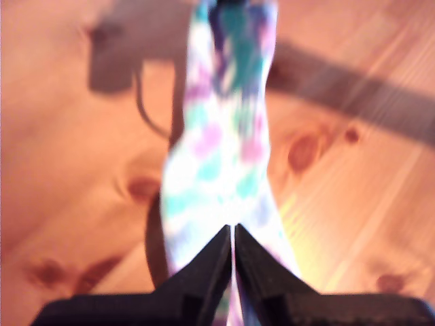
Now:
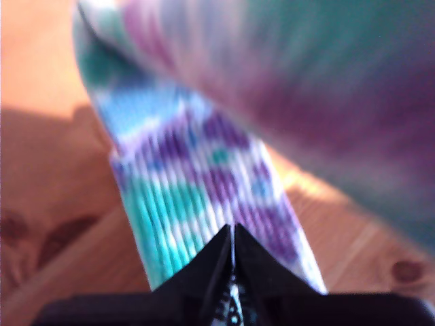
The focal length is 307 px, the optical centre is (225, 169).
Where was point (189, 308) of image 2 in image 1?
on the gripper
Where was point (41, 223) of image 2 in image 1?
[74, 267]
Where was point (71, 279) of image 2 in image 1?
hidden
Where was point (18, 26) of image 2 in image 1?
[44, 102]
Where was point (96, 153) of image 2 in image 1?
[116, 203]
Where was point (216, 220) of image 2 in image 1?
hidden
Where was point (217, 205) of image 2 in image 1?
hidden
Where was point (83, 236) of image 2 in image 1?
[110, 275]
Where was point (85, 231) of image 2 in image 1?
[112, 271]
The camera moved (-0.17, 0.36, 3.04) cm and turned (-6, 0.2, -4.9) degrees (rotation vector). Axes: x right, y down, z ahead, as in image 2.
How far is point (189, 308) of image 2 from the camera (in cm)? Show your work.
Match in image 1: it moves with the camera, so can't triangulate
Estimated depth ~ 6.0 cm
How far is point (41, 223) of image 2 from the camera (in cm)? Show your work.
Match in image 1: (74, 267)
Lens distortion: small
Without the rotation = (74, 267) rotated by (6, -0.2, 4.9) degrees = (70, 220)
Parallax in x = 70 - 41 = 29 px
Pixels from centre = 70 - 225 = -155 px
Depth = (focal length * move right - pixels from centre * move ahead) / parallax = (307 * (-0.17) - (-155) * 3.04) / 29 = (-52.19 - (-471.2)) / 29 = 419.01 / 29 = 14.4 cm
